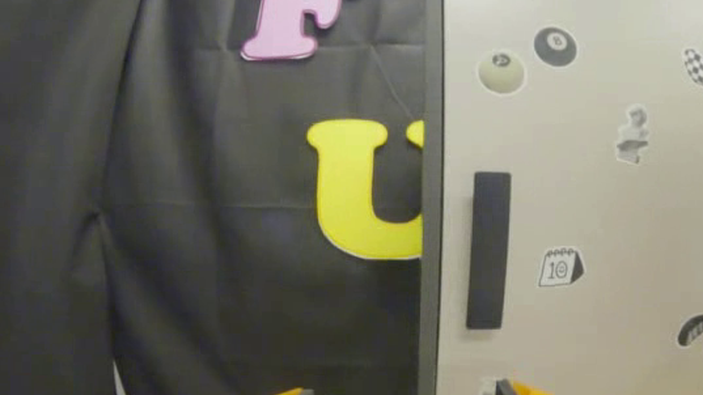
camera depth of the tall pale-grey cabinet door located at (592, 203) (centimetres): 34.2
the spot at pixel (495, 33)/the spot at pixel (282, 75) farther from lens: spot at pixel (282, 75)
the black vertical bar handle located at (488, 250) distance from the spot at pixel (282, 75) (centimetres): 75.5
the black vertical bar handle located at (488, 250) z-depth (centimetres): 34.9
